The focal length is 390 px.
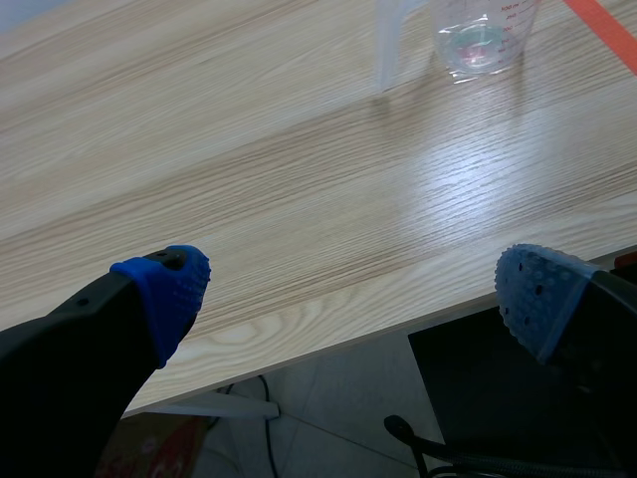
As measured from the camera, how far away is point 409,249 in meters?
0.283

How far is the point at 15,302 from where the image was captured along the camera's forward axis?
0.356 meters

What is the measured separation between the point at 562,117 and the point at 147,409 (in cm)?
38.4

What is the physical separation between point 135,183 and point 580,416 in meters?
0.510

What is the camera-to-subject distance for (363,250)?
292mm

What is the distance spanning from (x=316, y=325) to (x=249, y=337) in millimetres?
51

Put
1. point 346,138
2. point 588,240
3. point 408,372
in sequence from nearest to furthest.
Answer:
1. point 588,240
2. point 346,138
3. point 408,372

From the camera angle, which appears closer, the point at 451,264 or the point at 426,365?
the point at 451,264

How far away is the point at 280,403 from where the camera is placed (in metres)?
0.979

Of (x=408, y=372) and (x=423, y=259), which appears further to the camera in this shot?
(x=408, y=372)

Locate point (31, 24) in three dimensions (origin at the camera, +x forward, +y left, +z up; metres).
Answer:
(0.566, 0.422, 0.325)

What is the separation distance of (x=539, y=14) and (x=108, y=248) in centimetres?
43.5

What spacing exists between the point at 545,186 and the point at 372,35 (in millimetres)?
224

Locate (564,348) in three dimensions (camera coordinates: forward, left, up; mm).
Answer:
(85, -54, -22)

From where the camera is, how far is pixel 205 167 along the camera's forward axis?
1.201ft

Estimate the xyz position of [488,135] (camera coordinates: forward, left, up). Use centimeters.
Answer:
(30.5, -13.1, 8.7)

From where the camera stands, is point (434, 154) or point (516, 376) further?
point (516, 376)

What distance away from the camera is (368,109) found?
345 mm

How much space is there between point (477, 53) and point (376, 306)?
0.715 feet

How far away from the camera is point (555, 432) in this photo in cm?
40.4

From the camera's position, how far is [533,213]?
271 millimetres

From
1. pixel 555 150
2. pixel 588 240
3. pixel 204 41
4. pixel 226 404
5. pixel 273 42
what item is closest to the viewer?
pixel 588 240

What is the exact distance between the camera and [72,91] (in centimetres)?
47.2
